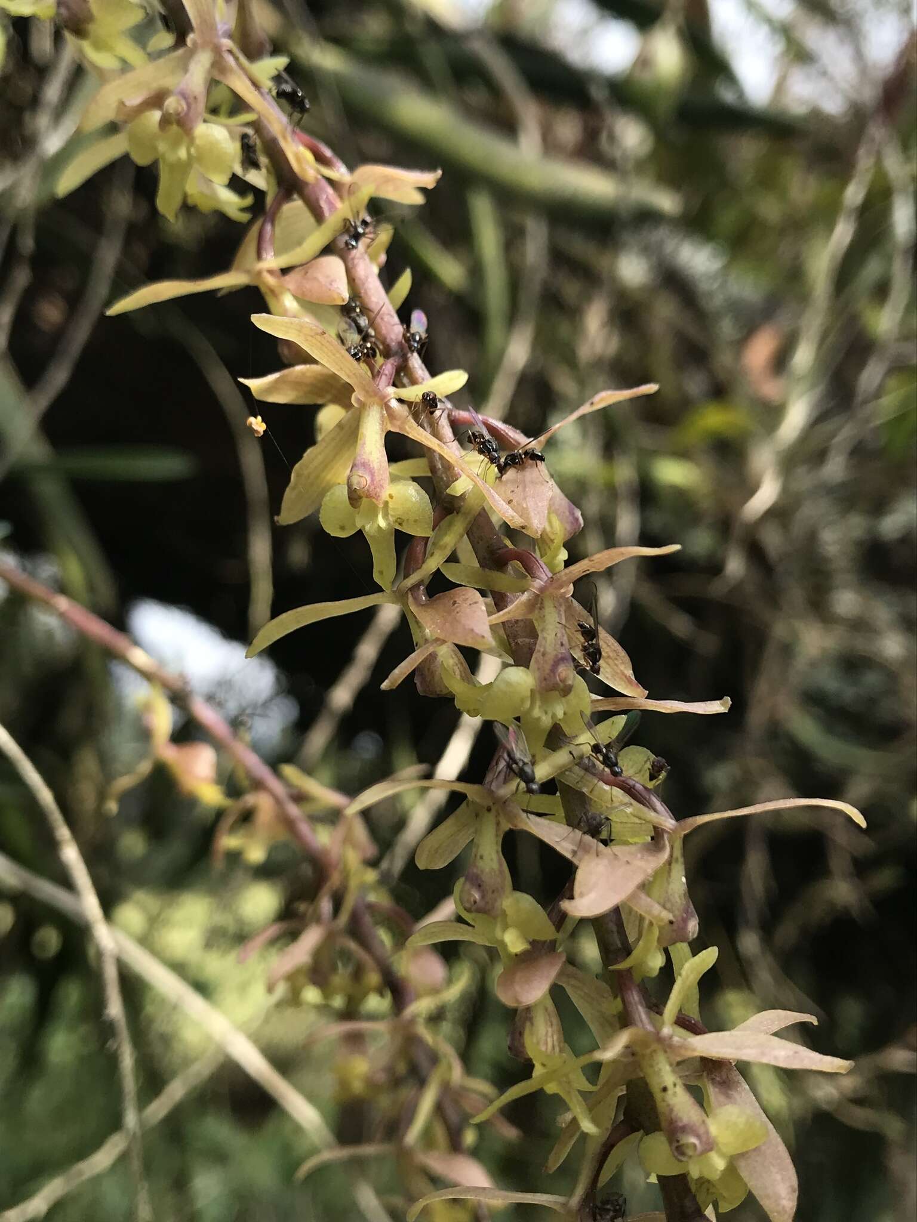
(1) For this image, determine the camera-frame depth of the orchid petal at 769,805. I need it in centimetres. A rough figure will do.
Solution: 10 centimeters
